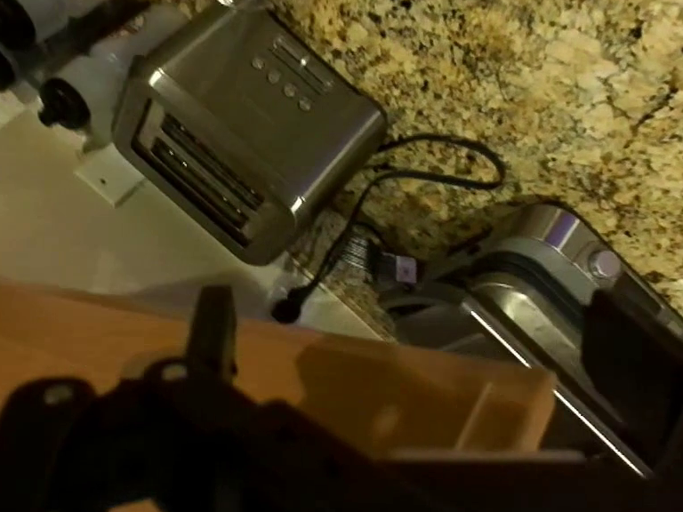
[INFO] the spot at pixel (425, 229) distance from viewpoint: 917 millimeters
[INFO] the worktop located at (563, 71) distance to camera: 661 millimeters
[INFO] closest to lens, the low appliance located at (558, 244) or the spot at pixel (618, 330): the spot at pixel (618, 330)
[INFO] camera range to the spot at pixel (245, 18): 746 millimeters
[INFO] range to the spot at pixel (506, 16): 651 millimeters
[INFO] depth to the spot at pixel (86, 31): 796 millimeters
